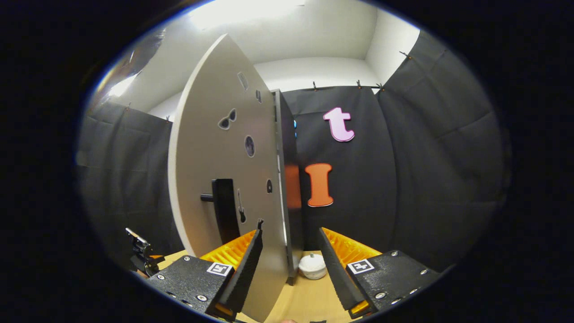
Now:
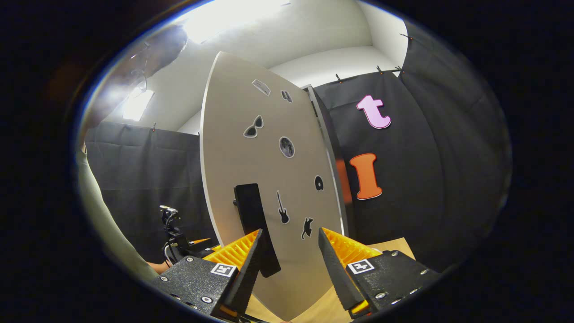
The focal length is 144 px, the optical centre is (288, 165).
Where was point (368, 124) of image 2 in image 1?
[331, 135]
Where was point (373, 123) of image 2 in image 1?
[335, 135]
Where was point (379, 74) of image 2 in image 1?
[357, 88]
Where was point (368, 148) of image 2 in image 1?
[326, 159]
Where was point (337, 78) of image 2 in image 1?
[313, 85]
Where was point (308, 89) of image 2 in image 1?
[276, 93]
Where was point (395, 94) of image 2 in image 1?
[366, 111]
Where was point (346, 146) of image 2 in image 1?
[304, 154]
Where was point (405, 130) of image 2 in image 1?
[366, 146]
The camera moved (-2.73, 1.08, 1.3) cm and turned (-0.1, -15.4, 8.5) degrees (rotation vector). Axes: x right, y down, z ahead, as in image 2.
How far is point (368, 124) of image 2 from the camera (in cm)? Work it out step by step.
In image 1: (331, 135)
Lens distortion: too large to triangulate
Estimated depth ≈ 56.5 cm
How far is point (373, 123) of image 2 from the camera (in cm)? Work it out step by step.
In image 1: (335, 135)
Lens distortion: too large to triangulate
Estimated depth ≈ 55.1 cm
